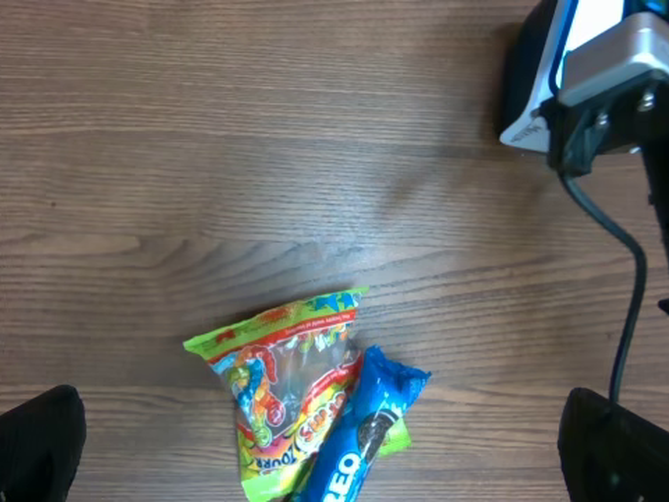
Need to know how much deeper pixel <547, 282> is than pixel <318, 473>. In centimetres, please.
Depth difference is 7.7 centimeters.
In three-dimensional space, how far apart are pixel <547, 282> and pixel <50, 142>? In centimetres, please.
Looks like 44.7 centimeters.
Which has more distance from the camera: pixel <50, 142> or pixel <534, 325>?
Pixel <534, 325>.
